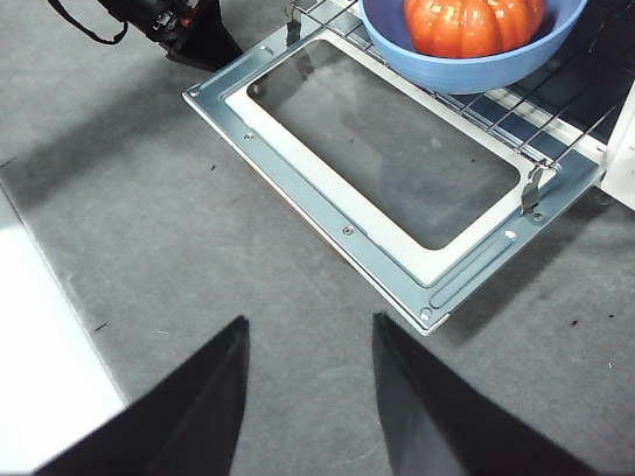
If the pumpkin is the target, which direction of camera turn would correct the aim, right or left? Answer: right
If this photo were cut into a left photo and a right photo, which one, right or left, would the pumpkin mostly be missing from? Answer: left
